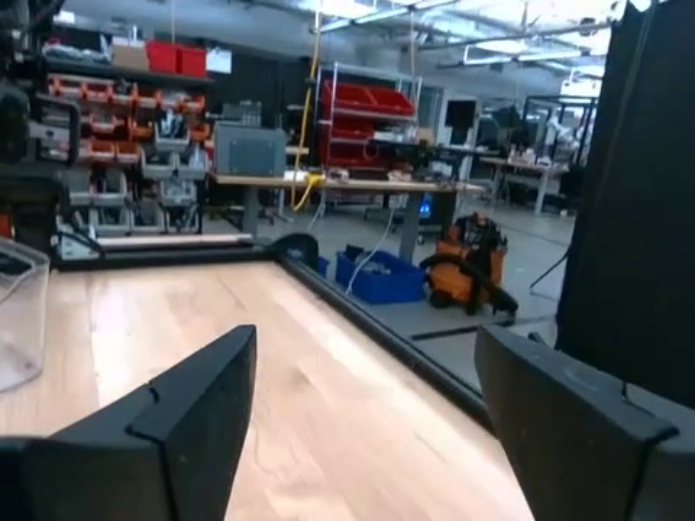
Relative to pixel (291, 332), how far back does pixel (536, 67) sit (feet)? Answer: About 13.9 ft
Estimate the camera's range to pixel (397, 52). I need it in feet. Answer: About 15.7 ft
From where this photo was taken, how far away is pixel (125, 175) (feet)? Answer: About 6.5 ft
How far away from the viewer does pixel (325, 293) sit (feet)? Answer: About 2.2 ft
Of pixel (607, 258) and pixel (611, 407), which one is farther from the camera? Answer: Pixel (607, 258)
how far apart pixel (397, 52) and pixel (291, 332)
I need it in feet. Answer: About 15.7 ft
